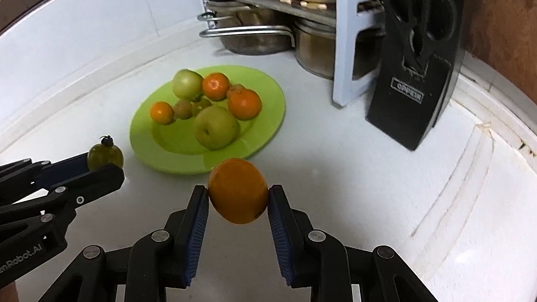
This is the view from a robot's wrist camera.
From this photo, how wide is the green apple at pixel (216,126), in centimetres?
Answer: approx. 4.8cm
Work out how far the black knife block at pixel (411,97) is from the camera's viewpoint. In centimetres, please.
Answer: approx. 20.5cm
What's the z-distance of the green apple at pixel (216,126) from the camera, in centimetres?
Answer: approx. 25.4cm
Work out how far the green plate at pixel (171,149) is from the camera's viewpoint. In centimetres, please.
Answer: approx. 29.3cm
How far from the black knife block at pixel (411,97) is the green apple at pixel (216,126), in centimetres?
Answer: approx. 22.0cm
